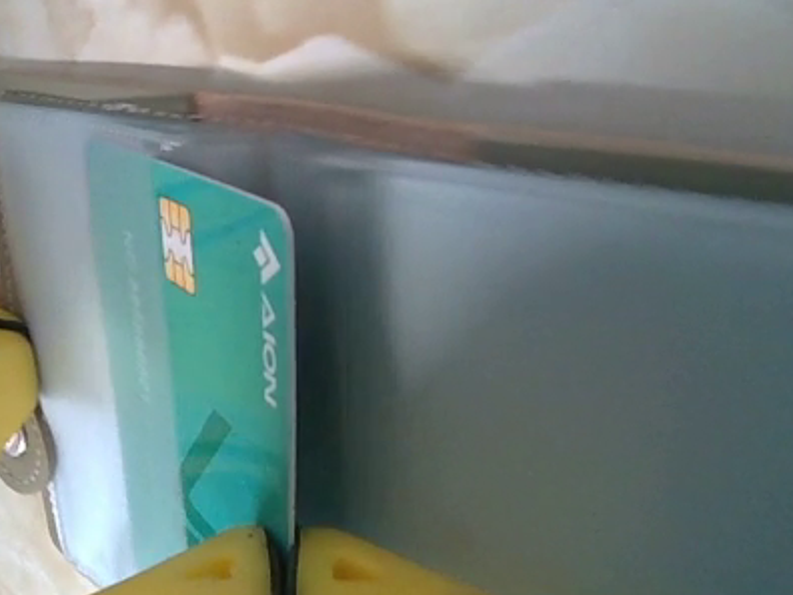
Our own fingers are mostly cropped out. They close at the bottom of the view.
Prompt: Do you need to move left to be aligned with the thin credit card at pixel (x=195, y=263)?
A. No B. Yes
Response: B

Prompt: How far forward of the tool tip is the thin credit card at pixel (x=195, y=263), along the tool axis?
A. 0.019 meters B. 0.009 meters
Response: A

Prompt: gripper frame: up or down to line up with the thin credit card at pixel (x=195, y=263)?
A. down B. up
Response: B

